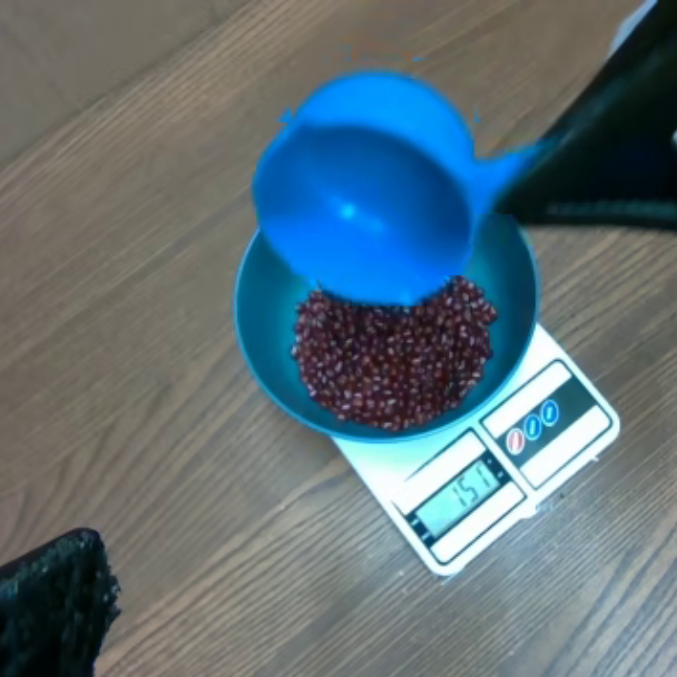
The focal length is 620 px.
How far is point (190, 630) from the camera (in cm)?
38.4
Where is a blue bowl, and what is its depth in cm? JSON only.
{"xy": [270, 289], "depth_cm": 36.9}
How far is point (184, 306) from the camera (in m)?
0.456
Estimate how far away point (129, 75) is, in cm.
52.8
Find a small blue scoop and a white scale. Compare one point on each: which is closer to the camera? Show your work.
Small blue scoop: at (377, 190), depth ≈ 23.5 cm
White scale: at (461, 480), depth ≈ 38.7 cm
Comparison: 23.5 < 38.7
Answer: small blue scoop
